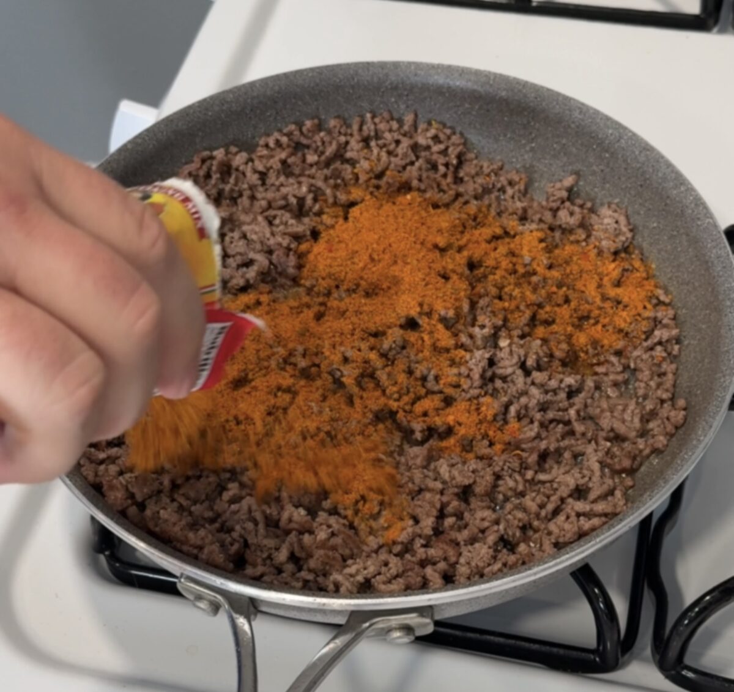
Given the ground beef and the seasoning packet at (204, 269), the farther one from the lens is the ground beef.
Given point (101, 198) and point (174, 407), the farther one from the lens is point (174, 407).
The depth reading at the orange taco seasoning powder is 23.1 inches.
